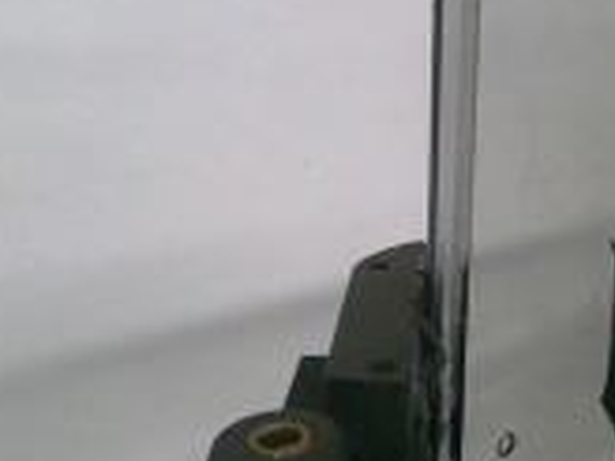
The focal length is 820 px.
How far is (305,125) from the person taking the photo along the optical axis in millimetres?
201

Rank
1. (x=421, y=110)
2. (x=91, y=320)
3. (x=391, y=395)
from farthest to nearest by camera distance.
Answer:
(x=421, y=110), (x=91, y=320), (x=391, y=395)

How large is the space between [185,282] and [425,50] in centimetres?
11.5

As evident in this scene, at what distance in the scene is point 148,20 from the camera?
200 mm

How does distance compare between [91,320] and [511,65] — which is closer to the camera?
[511,65]

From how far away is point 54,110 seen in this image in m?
0.174

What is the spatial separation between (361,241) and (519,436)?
89 mm

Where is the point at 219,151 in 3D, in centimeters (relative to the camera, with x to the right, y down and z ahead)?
(-1.8, -1.7, 18.5)

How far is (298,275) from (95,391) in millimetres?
49

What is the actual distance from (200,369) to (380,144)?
82mm

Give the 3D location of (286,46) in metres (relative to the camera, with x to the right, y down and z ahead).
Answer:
(-0.004, -0.046, 0.215)

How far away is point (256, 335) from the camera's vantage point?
160 millimetres

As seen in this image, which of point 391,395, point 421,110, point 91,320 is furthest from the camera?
point 421,110

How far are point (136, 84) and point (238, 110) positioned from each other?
0.022 m

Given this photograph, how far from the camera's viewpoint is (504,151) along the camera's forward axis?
0.306 ft

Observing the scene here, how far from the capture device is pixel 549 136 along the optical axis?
9.8 cm

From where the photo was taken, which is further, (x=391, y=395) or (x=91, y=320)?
(x=91, y=320)

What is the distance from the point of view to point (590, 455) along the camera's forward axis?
0.115m

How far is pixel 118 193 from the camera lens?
0.550 ft

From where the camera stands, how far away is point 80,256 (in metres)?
0.156

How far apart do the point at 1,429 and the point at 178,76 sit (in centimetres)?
9.1

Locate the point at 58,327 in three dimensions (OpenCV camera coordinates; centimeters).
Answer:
(-4.2, 1.7, 14.6)
